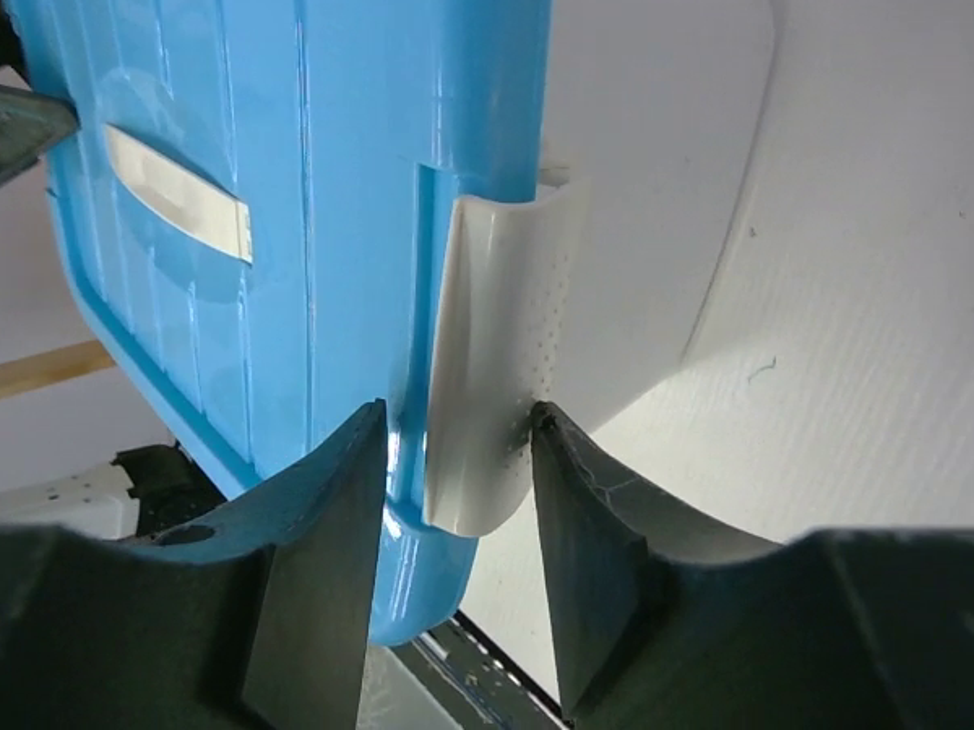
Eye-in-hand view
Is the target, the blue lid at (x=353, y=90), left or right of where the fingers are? left
